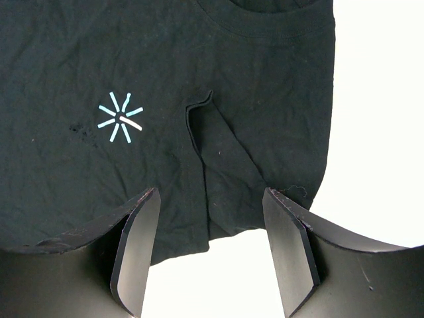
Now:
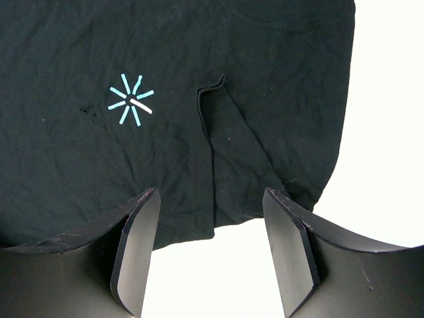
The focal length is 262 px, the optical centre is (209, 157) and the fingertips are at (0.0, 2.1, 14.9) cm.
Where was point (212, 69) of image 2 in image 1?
[199, 85]
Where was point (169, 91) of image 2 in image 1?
[158, 107]
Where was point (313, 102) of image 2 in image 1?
[299, 114]
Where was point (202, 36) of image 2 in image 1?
[188, 53]
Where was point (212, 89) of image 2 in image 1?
[201, 105]
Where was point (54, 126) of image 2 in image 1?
[44, 147]
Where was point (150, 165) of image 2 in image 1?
[142, 182]
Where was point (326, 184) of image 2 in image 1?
[316, 193]
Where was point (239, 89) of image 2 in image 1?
[227, 103]
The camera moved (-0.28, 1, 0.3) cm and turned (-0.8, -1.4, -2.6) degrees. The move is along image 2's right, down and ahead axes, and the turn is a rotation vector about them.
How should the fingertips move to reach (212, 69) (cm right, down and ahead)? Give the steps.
In image 1: (199, 85)
Lens distortion: small
Corrected for the turn = (199, 85) rotated by (0.8, 1.4, 2.6) degrees = (209, 81)
Shift in y = 81 − 69 = 12 px
Pixels from centre = 81 − 157 = -76 px
Depth = (focal length × move down − pixels from centre × move ahead) ÷ shift = (262 × 1 − (-76) × 0.3) ÷ 12 = (262 − (-22.8)) ÷ 12 = 284.8 ÷ 12 = 23.7 cm
Right of the camera = (x − centre x) × depth ÷ focal length = (212 − 209) × 23.7 ÷ 262 = 0.3 cm
Down from the camera = (y − centre y) × depth ÷ focal length = (69 − 157) × 23.7 ÷ 262 = -8.0 cm
From the fingertips = (right, down, depth) − fingertips = (0.3, -8.0, 23.7) − (0.0, 2.1, 14.9) = (0.3, -10.1, 8.8) cm
Between the fingers? no
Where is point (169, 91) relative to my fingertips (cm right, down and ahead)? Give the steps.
In image 1: (158, 107)
Lens distortion: small, but the point shifts too little to triangulate reliably
Estimated depth ≈ 25.6 cm
Right of the camera ≈ -4.0 cm
Down from the camera ≈ -6.6 cm
From the fingertips = (right, down, depth) − fingertips = (-4.0, -6.6, 25.6) − (0.0, 2.1, 14.9) = (-4.0, -8.7, 10.7) cm
Between the fingers? no
